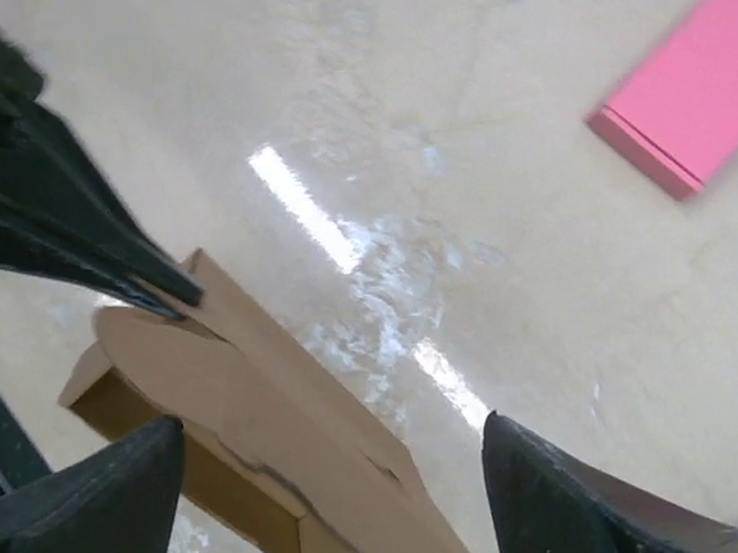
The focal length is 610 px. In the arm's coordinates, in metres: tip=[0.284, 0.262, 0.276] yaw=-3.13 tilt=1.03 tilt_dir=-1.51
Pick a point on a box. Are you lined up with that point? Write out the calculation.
Box: at (680, 116)
Spot straight below the gripper: (350, 432)
Gap right in the picture ≈ 0.203 m
Gap up in the picture ≈ 0.204 m
Picture right, in the arm's axes = (cos(yaw), sin(yaw)) = (cos(-3.13), sin(-3.13)) = (-1.000, -0.012)
Picture up, in the arm's axes = (-sin(yaw), cos(yaw)) = (0.012, -1.000)
Move = gap right × picture right + gap up × picture up = 0.203 × (-1.000, -0.012) + 0.204 × (0.012, -1.000) = (-0.201, -0.206) m
Target = tip + move = (0.284, 0.262) + (-0.201, -0.206) = (0.083, 0.056) m
Length of the move = √((-0.201)² + (-0.206)²) = 0.288 m
Lined up (within 0.02 m)? 0.288 ≥ 0.02, so no
